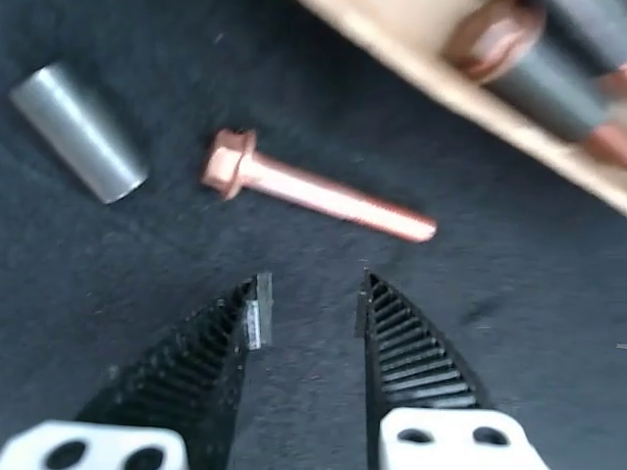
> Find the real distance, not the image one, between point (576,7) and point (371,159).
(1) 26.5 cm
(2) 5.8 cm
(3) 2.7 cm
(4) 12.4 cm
(2) 5.8 cm
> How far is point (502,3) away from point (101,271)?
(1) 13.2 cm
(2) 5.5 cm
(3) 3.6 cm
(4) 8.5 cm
(1) 13.2 cm
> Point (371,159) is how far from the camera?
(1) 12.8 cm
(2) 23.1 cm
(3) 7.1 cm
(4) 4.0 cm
(1) 12.8 cm
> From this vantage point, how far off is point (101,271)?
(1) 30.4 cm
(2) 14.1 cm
(2) 14.1 cm
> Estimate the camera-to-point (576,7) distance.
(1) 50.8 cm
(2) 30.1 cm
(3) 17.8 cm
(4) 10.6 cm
(4) 10.6 cm
